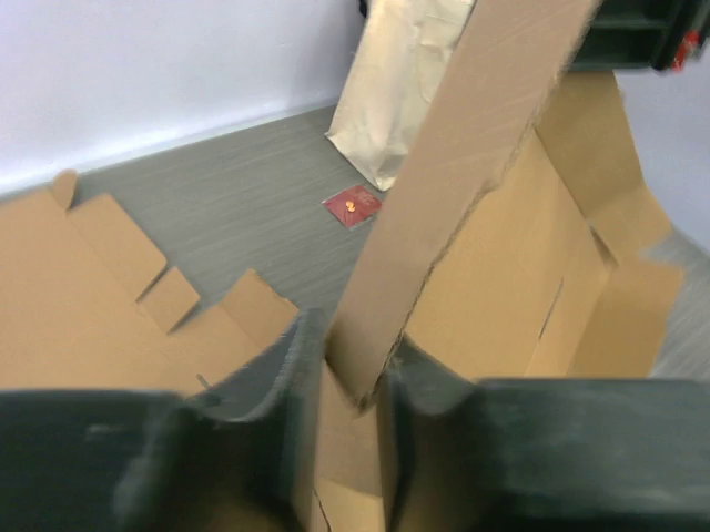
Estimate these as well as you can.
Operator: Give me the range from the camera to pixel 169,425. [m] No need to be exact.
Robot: Approximately 0.04 m
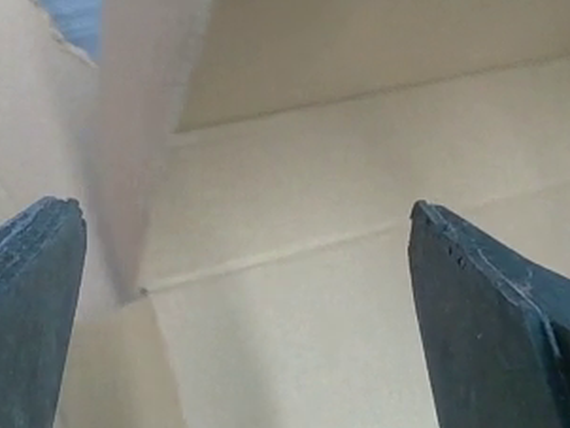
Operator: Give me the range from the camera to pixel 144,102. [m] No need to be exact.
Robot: Approximately 0.18 m
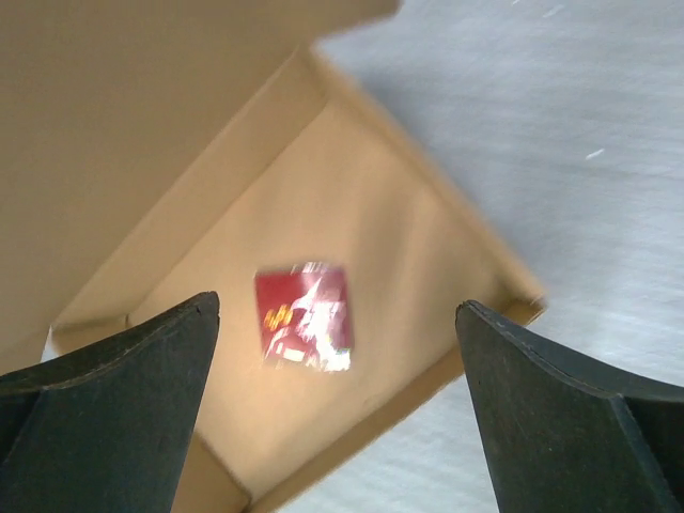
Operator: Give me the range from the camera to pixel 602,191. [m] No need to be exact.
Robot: Approximately 0.24 m
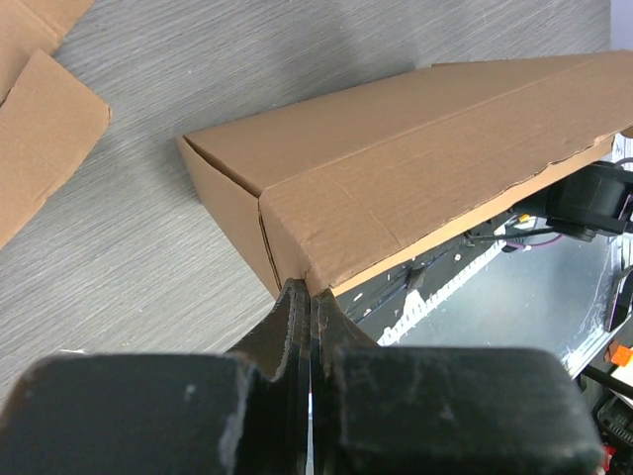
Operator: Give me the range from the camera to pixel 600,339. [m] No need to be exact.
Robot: Approximately 0.85 m
